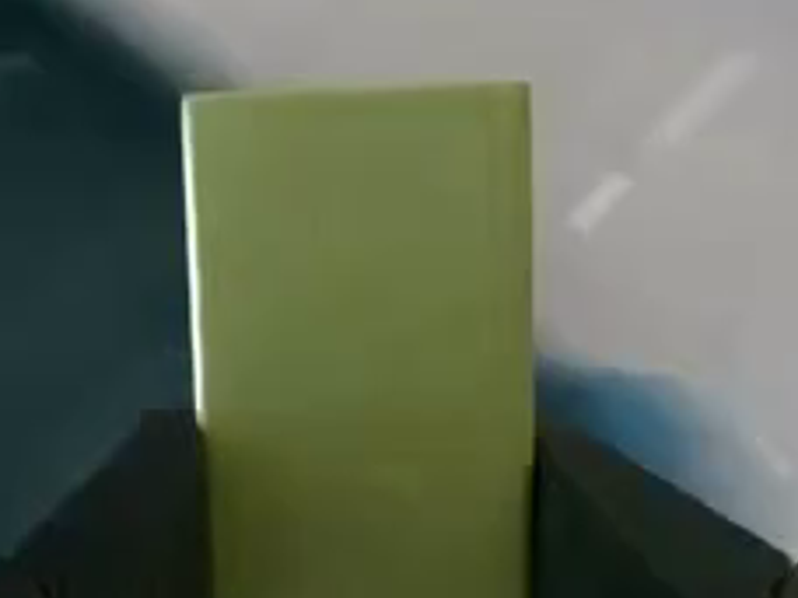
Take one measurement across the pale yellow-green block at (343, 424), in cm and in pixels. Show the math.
Real size ≈ 3.0 cm
Endpoints: (201, 427), (534, 422)
Size in pixels = sqrt((534 - 201)^2 + (427 - 422)^2) = 333 px
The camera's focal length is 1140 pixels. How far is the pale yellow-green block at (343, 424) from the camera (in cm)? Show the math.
Depth = focal length * real size / size in pixels = 1140 * 3.0 / 333 = 10.3 cm
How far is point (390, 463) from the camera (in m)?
0.103
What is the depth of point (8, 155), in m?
0.263
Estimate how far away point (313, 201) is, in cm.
10.6
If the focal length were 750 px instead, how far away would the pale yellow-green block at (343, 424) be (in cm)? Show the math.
Depth = focal length * real size / size in pixels = 750 * 3.0 / 333 = 6.8 cm
